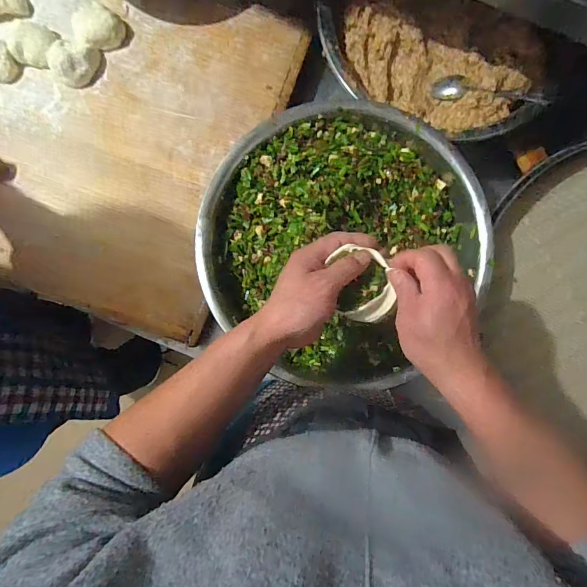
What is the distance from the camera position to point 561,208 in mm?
564

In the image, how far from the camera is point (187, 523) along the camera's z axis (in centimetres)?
24.5

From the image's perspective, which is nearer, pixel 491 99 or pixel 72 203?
pixel 491 99

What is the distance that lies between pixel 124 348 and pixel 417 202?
0.646 meters

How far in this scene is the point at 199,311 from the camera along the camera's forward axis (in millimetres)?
614

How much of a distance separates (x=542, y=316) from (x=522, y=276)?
67 millimetres

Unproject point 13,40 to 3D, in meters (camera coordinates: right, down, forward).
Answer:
(-0.434, -0.391, 0.685)

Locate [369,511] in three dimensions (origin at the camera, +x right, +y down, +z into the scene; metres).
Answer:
(0.055, 0.157, 0.261)

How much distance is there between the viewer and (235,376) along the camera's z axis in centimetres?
36.1

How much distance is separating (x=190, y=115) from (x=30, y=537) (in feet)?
1.959

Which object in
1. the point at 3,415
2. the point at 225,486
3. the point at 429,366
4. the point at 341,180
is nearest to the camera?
the point at 225,486

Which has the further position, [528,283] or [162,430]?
[528,283]

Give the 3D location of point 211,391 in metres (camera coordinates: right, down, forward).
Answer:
(-0.074, 0.091, 0.356)

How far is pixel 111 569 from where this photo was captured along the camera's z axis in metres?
0.209

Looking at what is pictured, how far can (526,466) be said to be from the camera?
0.307 m

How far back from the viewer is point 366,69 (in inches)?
23.86

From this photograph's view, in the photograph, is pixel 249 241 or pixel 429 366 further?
pixel 249 241

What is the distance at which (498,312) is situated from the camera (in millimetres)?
570

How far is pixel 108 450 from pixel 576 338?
0.631 metres

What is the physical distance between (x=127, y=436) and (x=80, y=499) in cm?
5.8

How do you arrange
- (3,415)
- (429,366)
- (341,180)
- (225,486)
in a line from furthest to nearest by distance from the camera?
1. (3,415)
2. (341,180)
3. (429,366)
4. (225,486)

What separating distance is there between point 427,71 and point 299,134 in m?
0.225

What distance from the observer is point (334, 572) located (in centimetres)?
21.9
